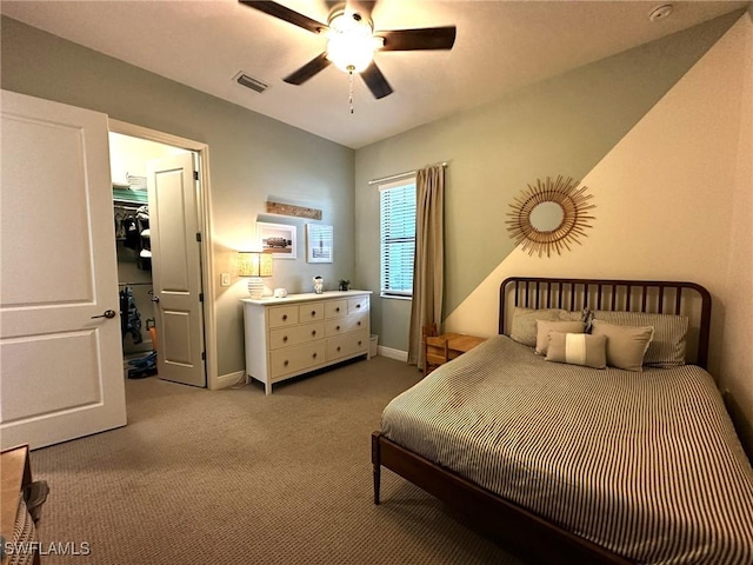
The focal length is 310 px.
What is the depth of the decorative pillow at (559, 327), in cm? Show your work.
Endpoints: (536, 330), (584, 330)
Real size ≈ 36.6 cm
Size in the image = 584 - 536 = 48 px
Distance from the camera = focal length × real size / size in the image = 310 × 36.6 / 48 = 236.4 cm
